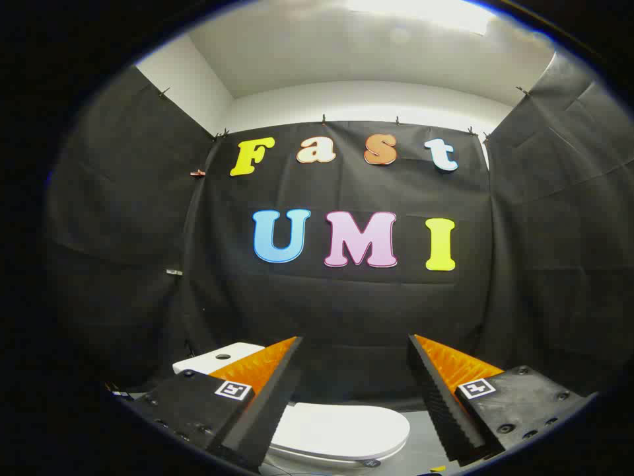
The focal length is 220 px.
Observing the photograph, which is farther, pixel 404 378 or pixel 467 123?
pixel 467 123

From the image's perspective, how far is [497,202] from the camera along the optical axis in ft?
2.981

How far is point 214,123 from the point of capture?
1.744m

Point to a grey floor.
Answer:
(422, 439)

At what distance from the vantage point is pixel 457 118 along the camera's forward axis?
4.065 feet

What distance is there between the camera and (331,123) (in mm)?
1404

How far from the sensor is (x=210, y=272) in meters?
1.168

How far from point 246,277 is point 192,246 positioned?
477 mm

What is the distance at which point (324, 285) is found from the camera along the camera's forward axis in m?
1.014

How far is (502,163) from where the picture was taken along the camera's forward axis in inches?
34.75

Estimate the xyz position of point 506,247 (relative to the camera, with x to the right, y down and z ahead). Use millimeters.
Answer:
(943, 45, 780)

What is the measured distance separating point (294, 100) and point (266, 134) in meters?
0.576

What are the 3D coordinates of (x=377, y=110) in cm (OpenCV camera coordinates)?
(41.8, -119.1, 140.7)

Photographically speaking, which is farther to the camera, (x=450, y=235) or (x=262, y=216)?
(x=262, y=216)

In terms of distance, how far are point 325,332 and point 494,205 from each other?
122.8 centimetres

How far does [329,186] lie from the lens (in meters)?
1.200

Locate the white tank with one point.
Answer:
[214, 357]

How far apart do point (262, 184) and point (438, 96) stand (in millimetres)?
1794
